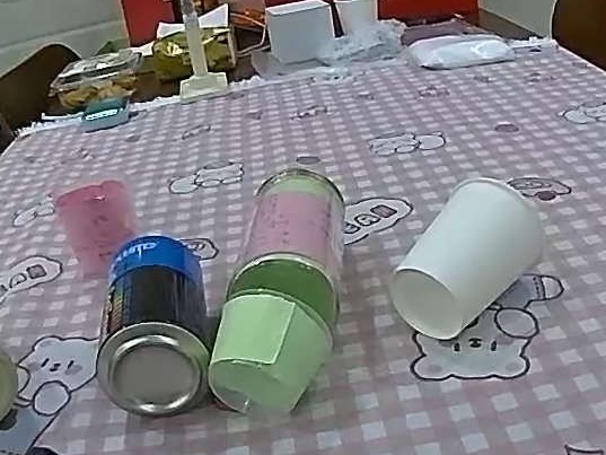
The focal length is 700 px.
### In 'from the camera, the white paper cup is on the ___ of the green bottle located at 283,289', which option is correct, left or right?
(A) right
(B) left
(A)

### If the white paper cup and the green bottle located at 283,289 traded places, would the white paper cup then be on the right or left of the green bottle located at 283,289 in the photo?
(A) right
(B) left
(B)

